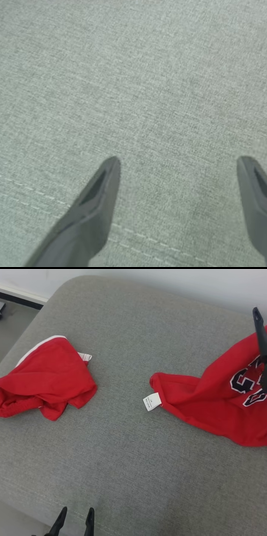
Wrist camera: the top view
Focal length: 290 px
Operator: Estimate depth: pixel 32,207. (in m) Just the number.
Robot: 0.164
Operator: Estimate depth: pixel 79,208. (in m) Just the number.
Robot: 0.084
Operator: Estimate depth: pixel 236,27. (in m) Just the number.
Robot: 0.209
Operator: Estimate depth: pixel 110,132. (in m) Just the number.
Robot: 0.170
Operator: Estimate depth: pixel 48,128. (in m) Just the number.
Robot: 0.175
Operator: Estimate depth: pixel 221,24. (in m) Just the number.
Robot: 0.211
